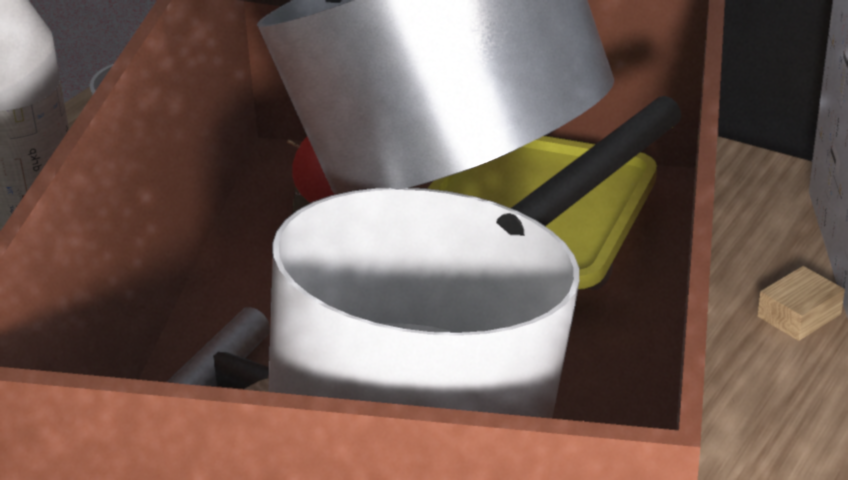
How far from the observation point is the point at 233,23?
1325mm

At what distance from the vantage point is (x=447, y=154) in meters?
0.952

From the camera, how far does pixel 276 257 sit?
0.882 metres

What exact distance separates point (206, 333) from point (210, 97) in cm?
19.7

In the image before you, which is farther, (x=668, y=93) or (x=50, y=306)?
(x=668, y=93)

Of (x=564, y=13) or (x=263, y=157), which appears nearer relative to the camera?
(x=564, y=13)

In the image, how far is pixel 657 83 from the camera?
4.351 feet

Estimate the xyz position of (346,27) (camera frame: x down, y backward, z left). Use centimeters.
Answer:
(-12.2, -93.7, 4.5)

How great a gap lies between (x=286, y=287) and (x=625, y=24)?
533 mm

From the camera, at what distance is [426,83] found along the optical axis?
939 millimetres

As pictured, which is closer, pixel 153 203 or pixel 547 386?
pixel 547 386

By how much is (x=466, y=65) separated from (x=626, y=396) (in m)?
0.306

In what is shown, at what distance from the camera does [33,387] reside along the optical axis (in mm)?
819

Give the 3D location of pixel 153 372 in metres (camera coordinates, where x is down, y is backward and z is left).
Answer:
(0.095, -1.164, 0.193)

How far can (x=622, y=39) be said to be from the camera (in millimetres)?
1309

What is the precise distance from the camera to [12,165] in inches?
47.63

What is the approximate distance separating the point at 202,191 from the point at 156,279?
4.64 inches
